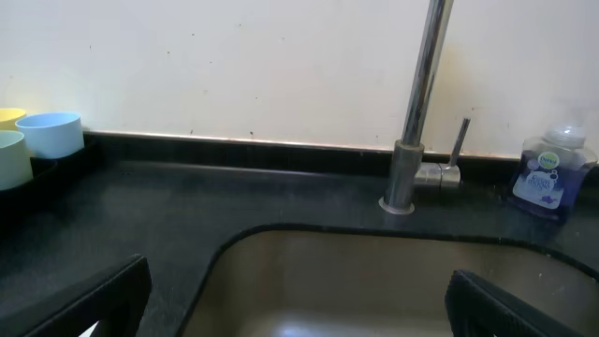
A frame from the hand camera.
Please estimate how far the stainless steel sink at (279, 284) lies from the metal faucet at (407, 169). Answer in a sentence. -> It comes to 23.2 centimeters.
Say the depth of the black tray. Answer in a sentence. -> I'd say 41.4 centimeters.
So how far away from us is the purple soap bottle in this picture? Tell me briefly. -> 39.7 centimeters, roughly.
